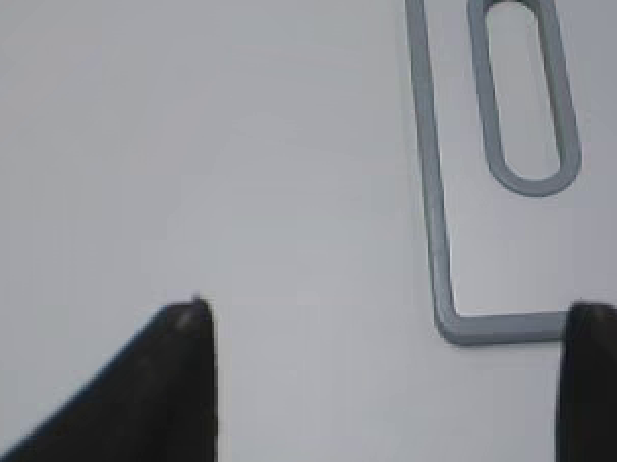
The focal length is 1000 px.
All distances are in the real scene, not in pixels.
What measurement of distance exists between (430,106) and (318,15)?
74mm

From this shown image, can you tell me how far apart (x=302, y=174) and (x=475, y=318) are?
98 mm

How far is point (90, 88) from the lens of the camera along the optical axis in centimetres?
46.4

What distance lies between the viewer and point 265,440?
1.302ft

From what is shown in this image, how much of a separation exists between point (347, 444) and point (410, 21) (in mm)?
191

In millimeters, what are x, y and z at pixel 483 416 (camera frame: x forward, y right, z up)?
(391, 67, -70)

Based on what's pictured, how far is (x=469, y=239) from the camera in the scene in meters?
0.413

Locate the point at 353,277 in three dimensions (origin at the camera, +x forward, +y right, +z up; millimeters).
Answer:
(417, 19, -19)

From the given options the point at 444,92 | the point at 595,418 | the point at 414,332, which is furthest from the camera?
the point at 444,92

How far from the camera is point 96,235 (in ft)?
1.432

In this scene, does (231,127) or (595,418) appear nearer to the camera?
(595,418)

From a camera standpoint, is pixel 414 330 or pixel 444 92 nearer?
pixel 414 330

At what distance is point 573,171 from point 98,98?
21.6 centimetres

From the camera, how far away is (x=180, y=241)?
1.416 ft

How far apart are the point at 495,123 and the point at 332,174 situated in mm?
75

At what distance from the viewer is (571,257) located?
406mm

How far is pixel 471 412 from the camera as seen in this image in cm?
39.1

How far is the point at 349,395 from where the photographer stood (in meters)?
0.399

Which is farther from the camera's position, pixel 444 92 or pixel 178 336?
pixel 444 92

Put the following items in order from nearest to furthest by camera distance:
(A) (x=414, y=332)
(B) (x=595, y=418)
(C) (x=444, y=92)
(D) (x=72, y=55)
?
1. (B) (x=595, y=418)
2. (A) (x=414, y=332)
3. (C) (x=444, y=92)
4. (D) (x=72, y=55)

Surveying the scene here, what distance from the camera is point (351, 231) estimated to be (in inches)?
16.70

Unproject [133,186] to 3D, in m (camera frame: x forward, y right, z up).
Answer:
(0.443, -0.076, 0.020)

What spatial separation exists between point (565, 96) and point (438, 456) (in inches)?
6.36
